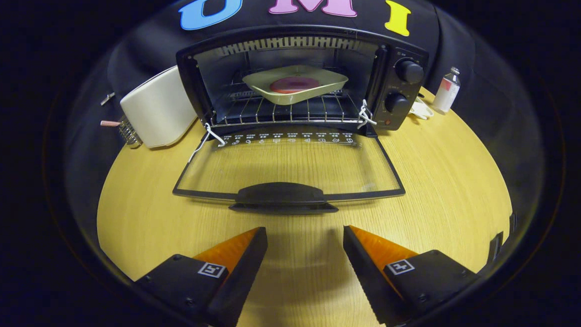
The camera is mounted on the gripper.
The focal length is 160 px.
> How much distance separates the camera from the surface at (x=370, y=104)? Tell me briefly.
20.2 cm, roughly.
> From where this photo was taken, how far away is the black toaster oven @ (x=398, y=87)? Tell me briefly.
16.5 cm or so.
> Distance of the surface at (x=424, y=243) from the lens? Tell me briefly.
About 13.4 cm.
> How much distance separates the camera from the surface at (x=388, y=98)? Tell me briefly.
It's roughly 18.5 cm from the lens.
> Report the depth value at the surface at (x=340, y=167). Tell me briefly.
It's about 22.0 cm away.
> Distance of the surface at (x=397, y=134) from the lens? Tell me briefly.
About 26.0 cm from the camera.
